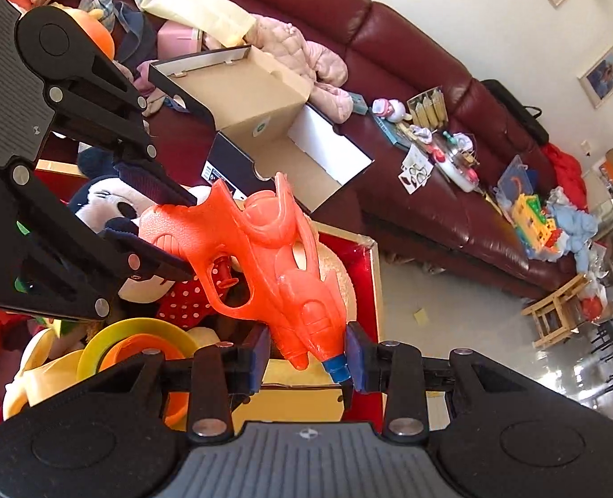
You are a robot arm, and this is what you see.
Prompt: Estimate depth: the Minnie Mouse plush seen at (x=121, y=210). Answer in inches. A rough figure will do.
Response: 8 inches

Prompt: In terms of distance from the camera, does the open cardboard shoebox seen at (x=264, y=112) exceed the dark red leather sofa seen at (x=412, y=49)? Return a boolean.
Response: False

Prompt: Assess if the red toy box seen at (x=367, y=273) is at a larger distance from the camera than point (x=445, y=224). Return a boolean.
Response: False

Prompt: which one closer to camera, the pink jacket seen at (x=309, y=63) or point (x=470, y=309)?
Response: The pink jacket seen at (x=309, y=63)

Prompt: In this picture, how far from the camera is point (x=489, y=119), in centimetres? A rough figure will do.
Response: 163 centimetres

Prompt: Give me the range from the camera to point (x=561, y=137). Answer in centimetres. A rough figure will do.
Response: 197 centimetres

